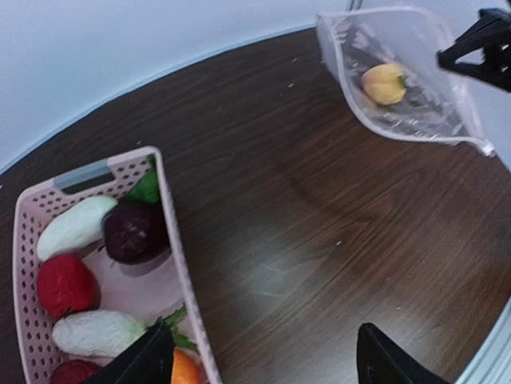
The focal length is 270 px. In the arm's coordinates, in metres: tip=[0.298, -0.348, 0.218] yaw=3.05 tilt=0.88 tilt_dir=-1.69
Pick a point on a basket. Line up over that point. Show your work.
Basket: at (148, 290)
Where the gripper would land: (258, 329)
Offset right in the picture ≈ -0.132 m
Offset up in the picture ≈ 0.038 m
Picture right, in the arm's axes = (cos(yaw), sin(yaw)) = (cos(3.05), sin(3.05)) = (-0.996, 0.091)
Picture up, in the arm's axes = (-sin(yaw), cos(yaw)) = (-0.091, -0.996)
Move = offset right × picture right + offset up × picture up = -0.132 × (-0.996, 0.091) + 0.038 × (-0.091, -0.996) = (0.128, -0.050) m
Target = tip + move = (0.298, -0.348) + (0.128, -0.050) = (0.426, -0.398) m
Length of the move = √(0.128² + (-0.050)²) = 0.137 m
Lined up to begin with (within 0.02 m)? 0.137 ≥ 0.02, so no
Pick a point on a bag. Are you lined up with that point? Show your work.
Bag: at (435, 102)
Where the gripper would land: (258, 329)
Offset right in the picture ≈ 0.161 m
Offset up in the picture ≈ 0.180 m
Picture right, in the arm's axes = (cos(yaw), sin(yaw)) = (cos(3.05), sin(3.05)) = (-0.996, 0.091)
Picture up, in the arm's axes = (-sin(yaw), cos(yaw)) = (-0.091, -0.996)
Move = offset right × picture right + offset up × picture up = 0.161 × (-0.996, 0.091) + 0.180 × (-0.091, -0.996) = (-0.177, -0.165) m
Target = tip + move = (0.298, -0.348) + (-0.177, -0.165) = (0.121, -0.513) m
Length of the move = √((-0.177)² + (-0.165)²) = 0.242 m
Lined up (within 0.02 m)? 0.242 ≥ 0.02, so no
